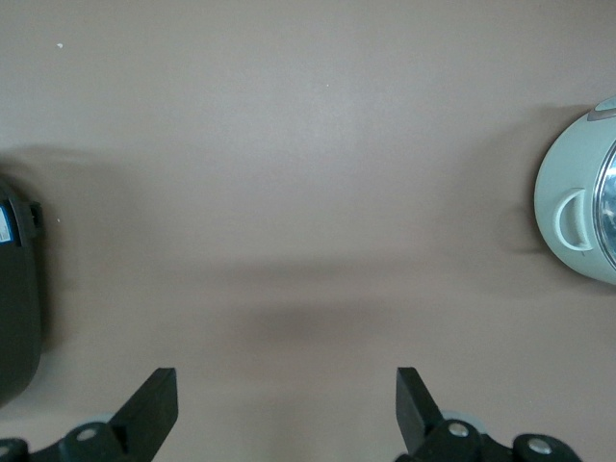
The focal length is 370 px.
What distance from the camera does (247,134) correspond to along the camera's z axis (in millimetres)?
529

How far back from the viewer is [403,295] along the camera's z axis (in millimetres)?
560

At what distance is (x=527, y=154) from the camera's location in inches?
20.78

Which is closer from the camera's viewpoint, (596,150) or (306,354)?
(596,150)

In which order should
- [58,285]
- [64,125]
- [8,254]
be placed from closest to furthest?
[8,254] < [64,125] < [58,285]

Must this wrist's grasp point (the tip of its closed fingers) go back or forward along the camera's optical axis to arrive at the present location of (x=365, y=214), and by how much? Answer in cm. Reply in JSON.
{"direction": "forward", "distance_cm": 37.9}

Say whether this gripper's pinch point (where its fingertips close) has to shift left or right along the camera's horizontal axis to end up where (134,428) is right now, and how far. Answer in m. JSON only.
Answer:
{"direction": "left", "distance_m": 0.045}

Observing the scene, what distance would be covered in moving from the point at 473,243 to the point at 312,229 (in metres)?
0.238

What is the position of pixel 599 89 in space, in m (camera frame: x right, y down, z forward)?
(0.400, -0.203, 0.513)

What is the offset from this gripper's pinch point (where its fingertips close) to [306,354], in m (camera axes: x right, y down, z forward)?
(0.003, 0.122, 0.411)

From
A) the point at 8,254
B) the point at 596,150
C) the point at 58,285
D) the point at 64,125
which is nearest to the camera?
the point at 596,150

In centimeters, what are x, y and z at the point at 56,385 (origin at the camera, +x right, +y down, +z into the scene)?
(-40.6, 24.0, 59.0)

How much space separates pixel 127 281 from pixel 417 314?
17.38 inches

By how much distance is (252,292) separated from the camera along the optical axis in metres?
0.562

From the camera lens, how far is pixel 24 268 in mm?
508

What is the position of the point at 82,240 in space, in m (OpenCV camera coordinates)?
(-0.342, 0.007, 0.554)

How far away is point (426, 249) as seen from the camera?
549mm

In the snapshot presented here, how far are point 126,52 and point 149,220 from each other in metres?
0.237

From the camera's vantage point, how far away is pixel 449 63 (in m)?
0.511

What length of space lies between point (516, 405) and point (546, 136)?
1.356ft

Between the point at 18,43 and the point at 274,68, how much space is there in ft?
1.171

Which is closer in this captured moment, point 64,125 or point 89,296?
point 64,125

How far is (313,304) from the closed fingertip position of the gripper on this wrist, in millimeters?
402

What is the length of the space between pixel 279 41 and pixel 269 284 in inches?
13.54

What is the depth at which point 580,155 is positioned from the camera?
1.461ft

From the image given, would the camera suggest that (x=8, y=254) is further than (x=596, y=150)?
Yes

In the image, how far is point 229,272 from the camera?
0.558 m
